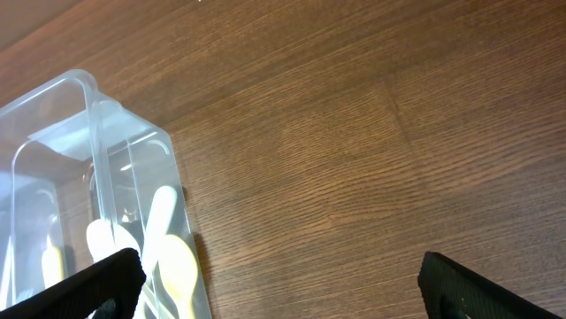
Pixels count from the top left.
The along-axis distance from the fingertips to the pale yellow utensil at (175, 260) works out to 107mm.
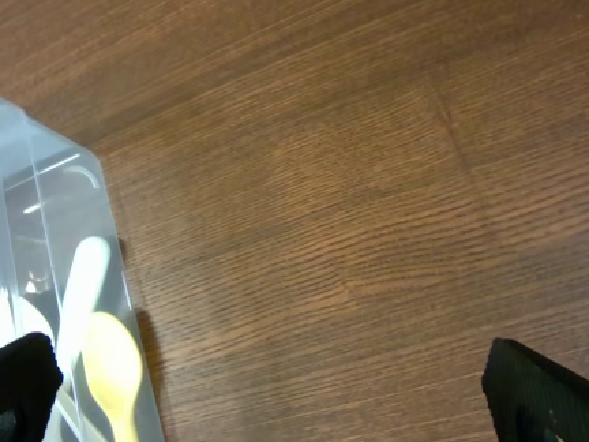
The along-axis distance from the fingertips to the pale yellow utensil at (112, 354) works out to 106mm.
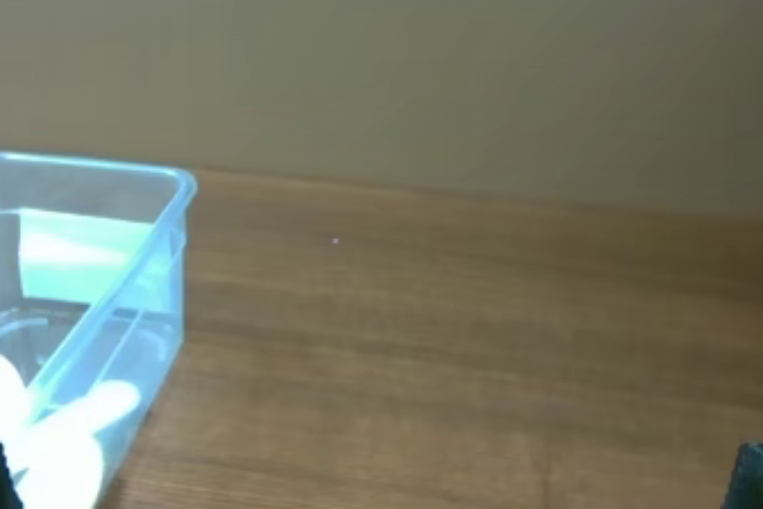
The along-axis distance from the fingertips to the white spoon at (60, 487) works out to 155mm.
